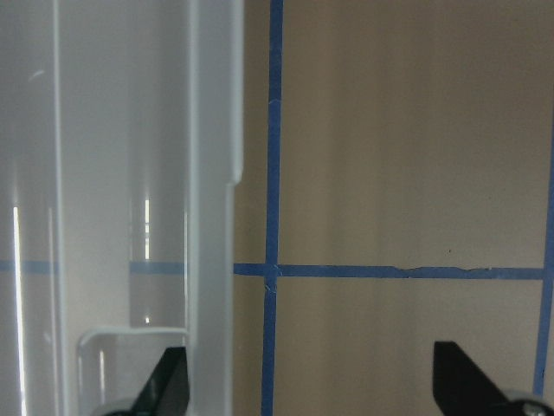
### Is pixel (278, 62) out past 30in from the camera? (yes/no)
No

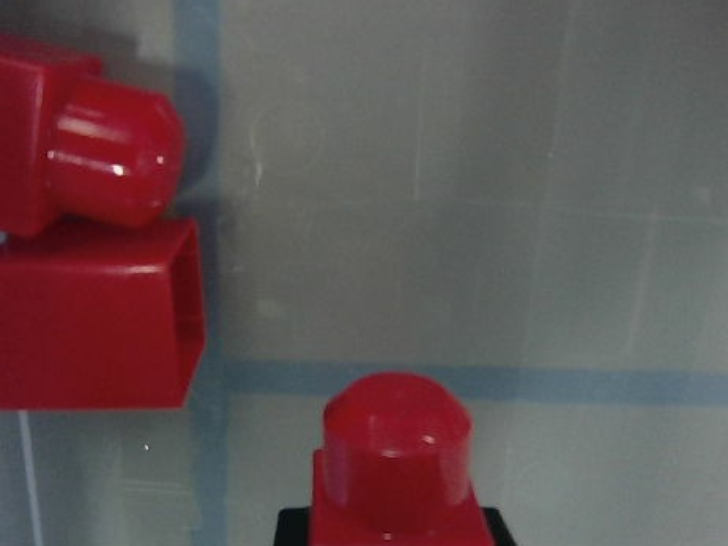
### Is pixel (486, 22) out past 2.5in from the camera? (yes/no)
Yes

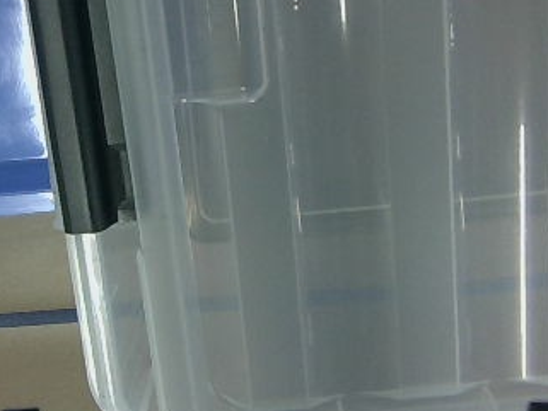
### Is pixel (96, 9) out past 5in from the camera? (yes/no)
Yes

